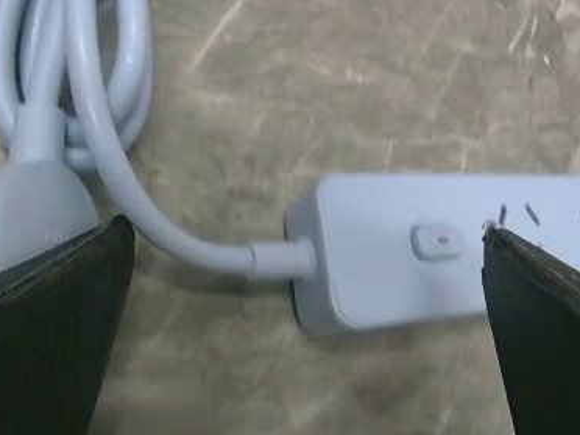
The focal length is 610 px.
Question: Which is closer to the hand's fingertips, the power strip or the plug at (11, 211)?
[1] the plug [2] the power strip
Answer: [2] the power strip

